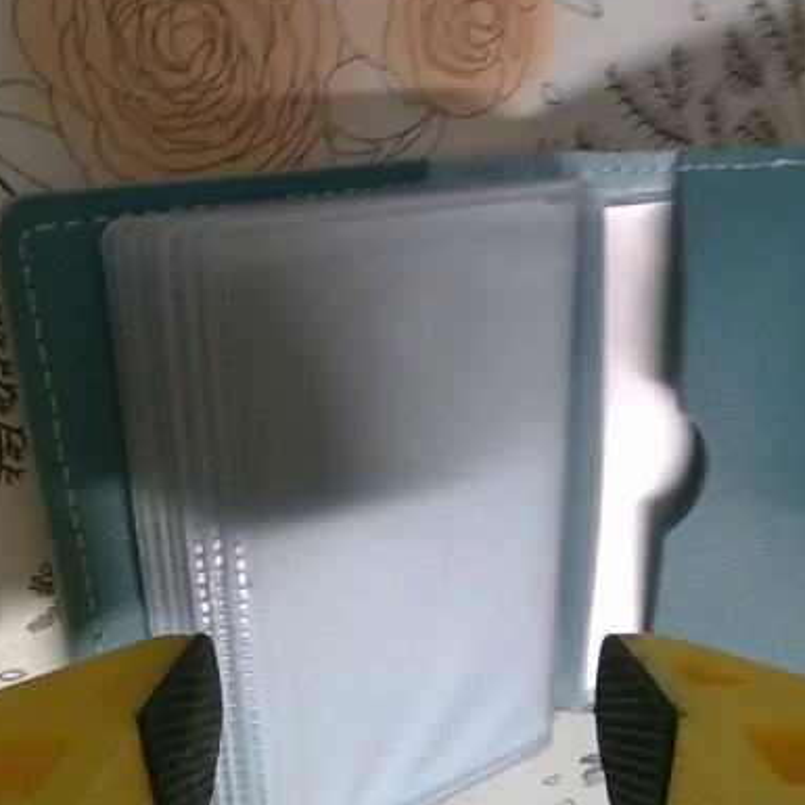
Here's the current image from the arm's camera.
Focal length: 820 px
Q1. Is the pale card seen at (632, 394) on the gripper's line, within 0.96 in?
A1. nope

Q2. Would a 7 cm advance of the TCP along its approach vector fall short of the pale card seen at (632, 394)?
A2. nope

